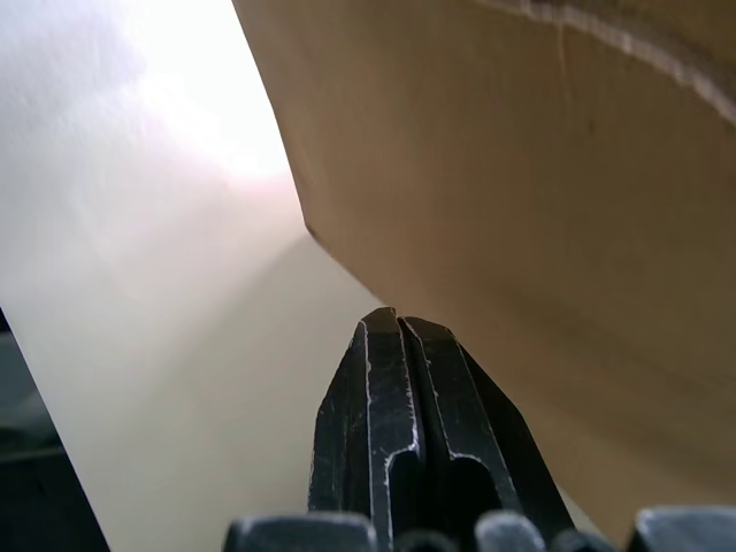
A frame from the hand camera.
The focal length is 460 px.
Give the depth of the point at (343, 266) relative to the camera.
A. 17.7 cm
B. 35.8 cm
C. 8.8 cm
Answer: A. 17.7 cm
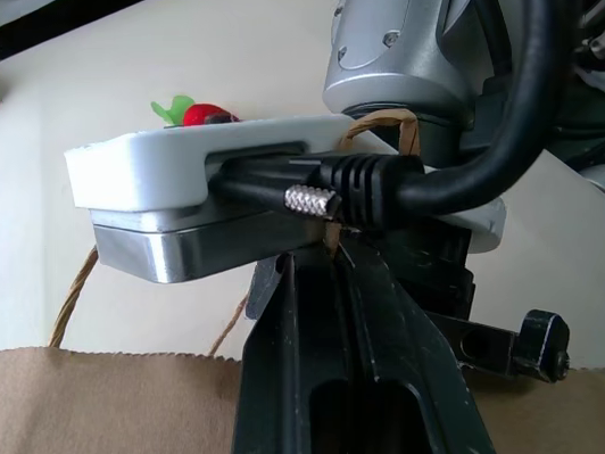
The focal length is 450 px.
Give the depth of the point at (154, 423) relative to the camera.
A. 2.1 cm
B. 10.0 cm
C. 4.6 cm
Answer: B. 10.0 cm
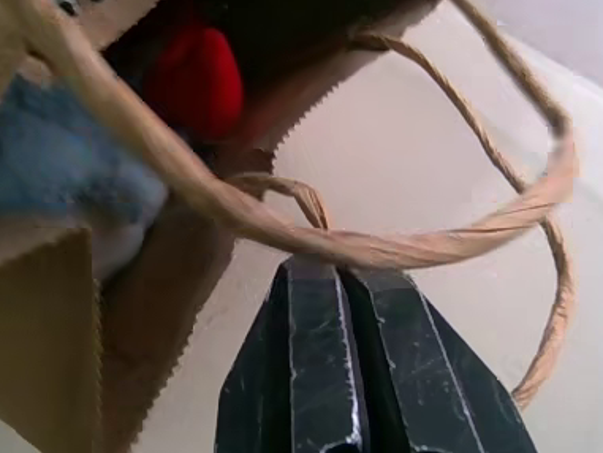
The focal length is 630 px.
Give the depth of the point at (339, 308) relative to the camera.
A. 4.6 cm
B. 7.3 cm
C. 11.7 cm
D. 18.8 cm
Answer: B. 7.3 cm
